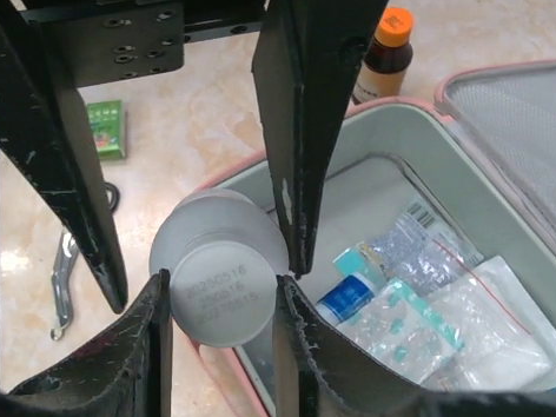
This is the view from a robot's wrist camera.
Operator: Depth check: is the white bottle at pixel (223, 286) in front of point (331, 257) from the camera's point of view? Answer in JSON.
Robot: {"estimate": true}
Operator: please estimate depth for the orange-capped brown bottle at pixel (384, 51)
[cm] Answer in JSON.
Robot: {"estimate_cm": 43.1}
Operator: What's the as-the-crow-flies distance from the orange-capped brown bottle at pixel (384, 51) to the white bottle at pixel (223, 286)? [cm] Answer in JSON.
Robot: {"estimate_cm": 35.4}
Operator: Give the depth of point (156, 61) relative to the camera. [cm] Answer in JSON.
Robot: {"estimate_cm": 16.6}
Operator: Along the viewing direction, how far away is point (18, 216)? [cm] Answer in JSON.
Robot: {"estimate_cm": 44.5}
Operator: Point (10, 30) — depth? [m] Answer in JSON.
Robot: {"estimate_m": 0.100}
